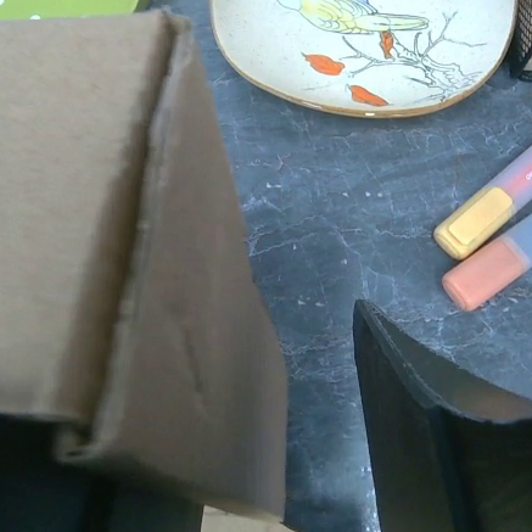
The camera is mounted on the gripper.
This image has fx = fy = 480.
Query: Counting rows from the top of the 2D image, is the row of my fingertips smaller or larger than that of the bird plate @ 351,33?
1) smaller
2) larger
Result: 2) larger
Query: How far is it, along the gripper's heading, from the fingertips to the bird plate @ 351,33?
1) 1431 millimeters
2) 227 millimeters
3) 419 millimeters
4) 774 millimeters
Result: 2) 227 millimeters
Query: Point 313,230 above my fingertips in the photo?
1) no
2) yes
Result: 2) yes
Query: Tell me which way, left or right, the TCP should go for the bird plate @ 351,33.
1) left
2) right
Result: 2) right
